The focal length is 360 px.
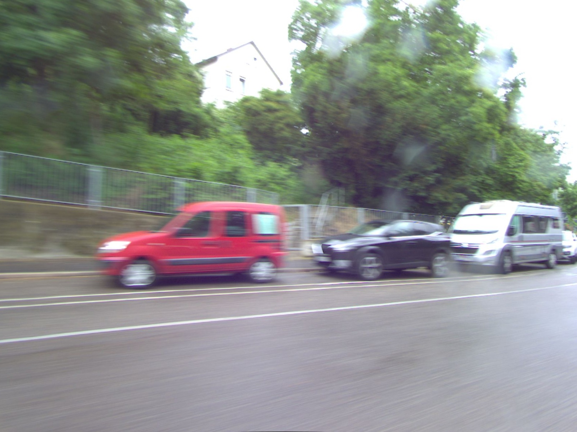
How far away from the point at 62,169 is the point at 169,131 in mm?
9511

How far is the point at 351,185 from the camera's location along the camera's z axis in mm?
17072

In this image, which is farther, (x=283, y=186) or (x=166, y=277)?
(x=283, y=186)

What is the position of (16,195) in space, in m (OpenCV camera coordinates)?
(-7.58, -0.54, 9.80)

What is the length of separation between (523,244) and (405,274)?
6235 millimetres

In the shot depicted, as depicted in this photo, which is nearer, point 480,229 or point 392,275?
point 392,275

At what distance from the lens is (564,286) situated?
27.6 ft

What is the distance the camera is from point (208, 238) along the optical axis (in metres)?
7.41

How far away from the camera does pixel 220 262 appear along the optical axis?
758 cm

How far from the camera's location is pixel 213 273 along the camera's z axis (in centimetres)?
810

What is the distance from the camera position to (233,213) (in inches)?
358

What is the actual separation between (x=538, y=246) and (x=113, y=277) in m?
14.9

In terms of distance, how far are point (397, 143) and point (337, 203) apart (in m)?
3.88

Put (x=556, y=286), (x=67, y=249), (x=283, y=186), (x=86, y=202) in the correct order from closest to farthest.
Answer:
(x=556, y=286) → (x=67, y=249) → (x=86, y=202) → (x=283, y=186)

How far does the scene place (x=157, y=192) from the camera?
11103mm

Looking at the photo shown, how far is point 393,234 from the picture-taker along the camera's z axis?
31.3 feet

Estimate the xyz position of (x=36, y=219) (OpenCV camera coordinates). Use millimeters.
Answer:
(-6546, 85, 9174)

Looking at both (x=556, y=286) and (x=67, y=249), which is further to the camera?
(x=67, y=249)

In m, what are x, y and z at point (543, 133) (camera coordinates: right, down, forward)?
(15.66, -4.87, 21.99)

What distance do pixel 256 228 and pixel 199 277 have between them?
1.65m

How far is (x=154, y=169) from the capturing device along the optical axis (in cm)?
1179

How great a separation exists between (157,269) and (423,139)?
12675 millimetres

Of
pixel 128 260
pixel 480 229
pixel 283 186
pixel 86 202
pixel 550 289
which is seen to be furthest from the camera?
pixel 283 186
